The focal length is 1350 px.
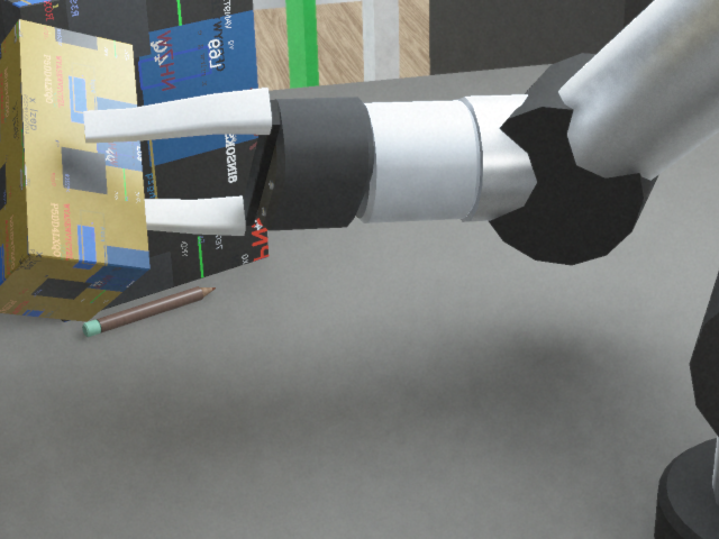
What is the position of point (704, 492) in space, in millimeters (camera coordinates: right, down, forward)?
(171, 110, 673)

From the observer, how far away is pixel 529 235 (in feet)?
2.547

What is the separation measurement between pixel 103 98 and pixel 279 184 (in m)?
0.106

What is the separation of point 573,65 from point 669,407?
0.211 meters

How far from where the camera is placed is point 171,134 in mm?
691

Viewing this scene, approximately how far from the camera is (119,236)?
0.696 m

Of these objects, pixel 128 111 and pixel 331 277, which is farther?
pixel 331 277

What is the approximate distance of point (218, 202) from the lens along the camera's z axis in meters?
0.809

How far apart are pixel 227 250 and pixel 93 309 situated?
25.7cm

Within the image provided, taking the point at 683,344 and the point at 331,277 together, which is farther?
the point at 331,277

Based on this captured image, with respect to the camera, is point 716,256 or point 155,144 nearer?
point 155,144

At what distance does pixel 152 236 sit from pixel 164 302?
1.95 inches

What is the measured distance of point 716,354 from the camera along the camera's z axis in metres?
0.592

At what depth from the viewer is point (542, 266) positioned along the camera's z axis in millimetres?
987

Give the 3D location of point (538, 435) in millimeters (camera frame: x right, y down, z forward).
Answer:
(104, 96, 786)

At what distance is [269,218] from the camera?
76.7 centimetres

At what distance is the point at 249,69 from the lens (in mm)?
947
